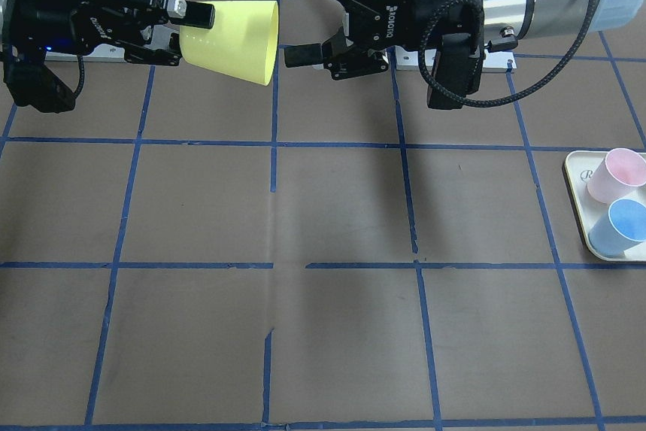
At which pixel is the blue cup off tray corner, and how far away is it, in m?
(627, 223), 0.877 m
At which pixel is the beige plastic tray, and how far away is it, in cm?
(623, 214), 87.5 cm
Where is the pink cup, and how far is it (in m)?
(620, 170), 0.923 m
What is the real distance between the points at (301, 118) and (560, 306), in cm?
55.2
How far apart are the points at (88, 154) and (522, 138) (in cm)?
80.5
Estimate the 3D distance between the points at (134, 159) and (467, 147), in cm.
61.3
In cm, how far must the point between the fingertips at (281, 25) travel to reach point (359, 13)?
7.5
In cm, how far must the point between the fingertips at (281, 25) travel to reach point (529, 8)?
21.9
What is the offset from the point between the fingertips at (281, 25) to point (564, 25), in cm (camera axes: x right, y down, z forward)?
25.3, 0.6, -2.0
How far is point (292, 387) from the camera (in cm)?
76.3
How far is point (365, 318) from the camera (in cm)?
81.3
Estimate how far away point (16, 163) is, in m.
0.93
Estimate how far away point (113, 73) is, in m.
1.04
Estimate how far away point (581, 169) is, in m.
0.97
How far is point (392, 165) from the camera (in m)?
0.96
